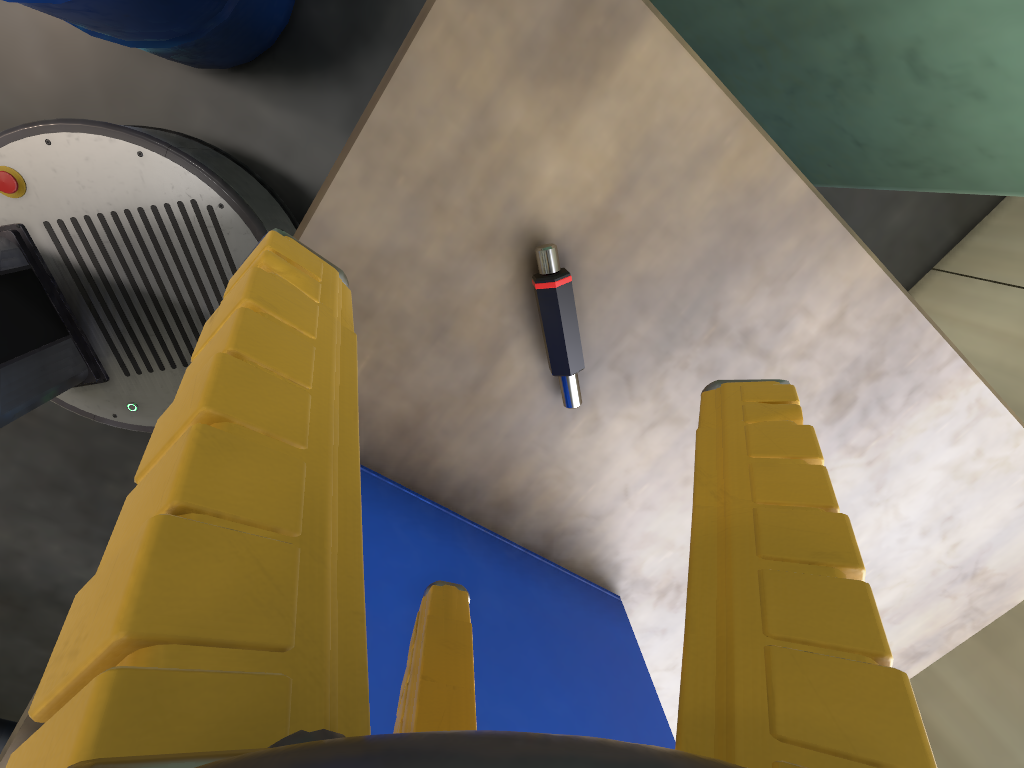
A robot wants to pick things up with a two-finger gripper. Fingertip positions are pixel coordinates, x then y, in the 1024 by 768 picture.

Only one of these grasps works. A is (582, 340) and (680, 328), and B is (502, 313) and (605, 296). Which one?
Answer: B

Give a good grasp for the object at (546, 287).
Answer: [[519, 315], [590, 299]]

